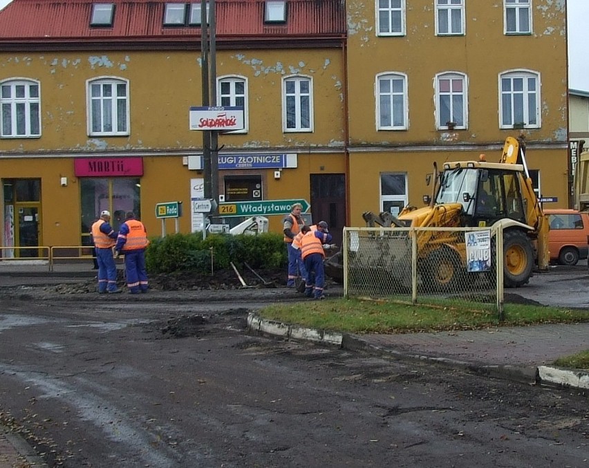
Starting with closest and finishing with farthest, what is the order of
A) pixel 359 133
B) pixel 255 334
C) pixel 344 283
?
pixel 255 334 < pixel 344 283 < pixel 359 133

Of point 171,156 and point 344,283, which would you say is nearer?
point 344,283

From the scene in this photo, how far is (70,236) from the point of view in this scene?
33.1 metres

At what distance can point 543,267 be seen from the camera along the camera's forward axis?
20.5m

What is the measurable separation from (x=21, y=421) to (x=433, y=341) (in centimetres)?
511

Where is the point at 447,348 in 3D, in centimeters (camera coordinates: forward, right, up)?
(1024, 172, -129)

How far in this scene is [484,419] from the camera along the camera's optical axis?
7109 millimetres

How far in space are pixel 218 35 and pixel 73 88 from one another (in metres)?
5.58

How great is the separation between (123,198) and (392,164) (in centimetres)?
989

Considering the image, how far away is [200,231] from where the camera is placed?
22.3m

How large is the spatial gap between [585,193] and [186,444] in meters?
17.4

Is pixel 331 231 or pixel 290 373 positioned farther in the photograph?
pixel 331 231

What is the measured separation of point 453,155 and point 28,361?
79.3 feet

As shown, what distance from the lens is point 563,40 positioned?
33000 millimetres

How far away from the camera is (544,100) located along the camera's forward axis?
33062 mm

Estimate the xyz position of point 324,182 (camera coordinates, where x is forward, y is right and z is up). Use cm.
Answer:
(3359, 111, 189)

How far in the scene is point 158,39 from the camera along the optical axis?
3266 cm

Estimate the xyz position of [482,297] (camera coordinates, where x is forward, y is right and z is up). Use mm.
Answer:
(12555, 2598, -877)

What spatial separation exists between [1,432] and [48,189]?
88.2 feet

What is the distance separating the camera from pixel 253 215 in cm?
2234

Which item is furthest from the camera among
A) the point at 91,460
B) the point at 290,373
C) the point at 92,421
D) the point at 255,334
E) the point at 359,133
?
the point at 359,133

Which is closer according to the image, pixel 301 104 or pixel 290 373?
pixel 290 373

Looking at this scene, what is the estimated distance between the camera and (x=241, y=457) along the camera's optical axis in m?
6.24
